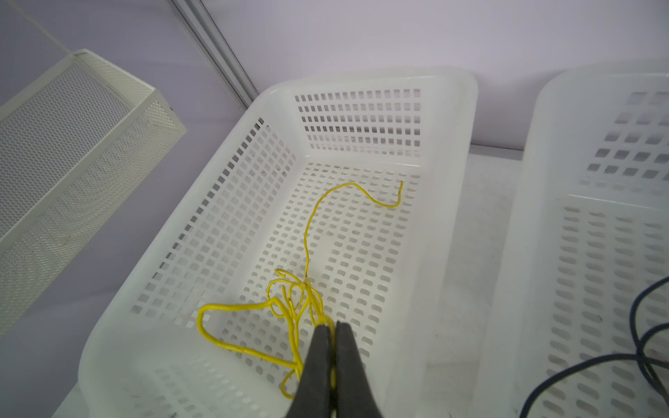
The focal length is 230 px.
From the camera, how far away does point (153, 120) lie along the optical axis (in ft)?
0.77

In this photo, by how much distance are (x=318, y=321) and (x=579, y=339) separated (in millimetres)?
205

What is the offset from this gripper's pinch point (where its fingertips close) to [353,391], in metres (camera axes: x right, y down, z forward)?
(0.007, -0.005, -0.034)

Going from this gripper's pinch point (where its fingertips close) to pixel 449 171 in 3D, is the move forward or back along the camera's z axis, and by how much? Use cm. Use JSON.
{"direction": "forward", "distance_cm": 6.5}

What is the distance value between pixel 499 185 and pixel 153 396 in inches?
14.36

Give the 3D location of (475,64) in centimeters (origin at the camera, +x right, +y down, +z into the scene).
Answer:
(14.6, -12.9, 23.6)

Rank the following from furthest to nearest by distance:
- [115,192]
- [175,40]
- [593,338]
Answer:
1. [175,40]
2. [115,192]
3. [593,338]

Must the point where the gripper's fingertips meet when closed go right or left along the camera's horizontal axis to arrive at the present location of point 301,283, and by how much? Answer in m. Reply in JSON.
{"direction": "left", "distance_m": 0.031}

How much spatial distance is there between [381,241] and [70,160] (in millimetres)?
380

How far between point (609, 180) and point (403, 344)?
0.23 metres

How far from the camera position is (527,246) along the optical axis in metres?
0.12

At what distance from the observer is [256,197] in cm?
31.8

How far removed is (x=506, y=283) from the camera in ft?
0.39

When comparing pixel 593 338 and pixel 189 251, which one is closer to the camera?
pixel 593 338

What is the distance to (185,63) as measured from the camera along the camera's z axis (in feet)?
1.26

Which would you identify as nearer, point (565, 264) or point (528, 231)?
point (528, 231)

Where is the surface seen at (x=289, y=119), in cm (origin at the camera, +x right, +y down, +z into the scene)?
(-5.8, -11.1, 33.7)

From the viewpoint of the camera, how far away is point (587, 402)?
0.503 ft

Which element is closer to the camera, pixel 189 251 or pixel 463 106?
pixel 463 106

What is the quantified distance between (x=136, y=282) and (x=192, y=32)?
0.36 m

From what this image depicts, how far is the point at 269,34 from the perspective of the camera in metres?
0.34

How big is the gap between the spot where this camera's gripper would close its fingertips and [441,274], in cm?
7.3

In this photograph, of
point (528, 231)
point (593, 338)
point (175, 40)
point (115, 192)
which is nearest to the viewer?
point (528, 231)

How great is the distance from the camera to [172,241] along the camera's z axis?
0.807 ft

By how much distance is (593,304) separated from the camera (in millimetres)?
177

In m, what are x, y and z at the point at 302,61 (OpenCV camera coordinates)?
(-0.041, -0.196, 0.349)

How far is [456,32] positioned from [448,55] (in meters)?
0.02
